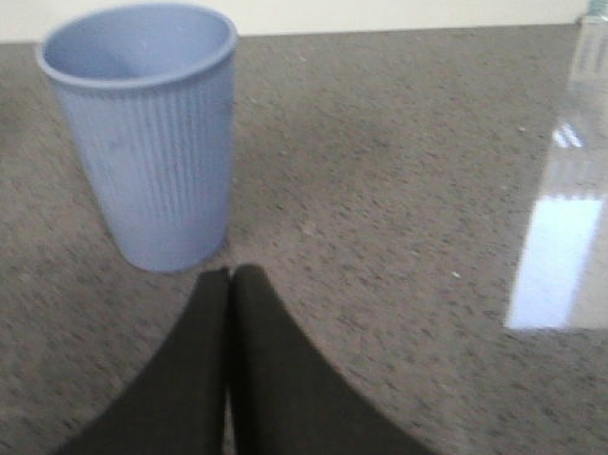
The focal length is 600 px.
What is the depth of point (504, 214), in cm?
30.4
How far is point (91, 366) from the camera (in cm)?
24.4
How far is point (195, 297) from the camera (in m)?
0.099
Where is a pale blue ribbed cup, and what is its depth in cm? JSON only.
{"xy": [107, 61], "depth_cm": 28.0}
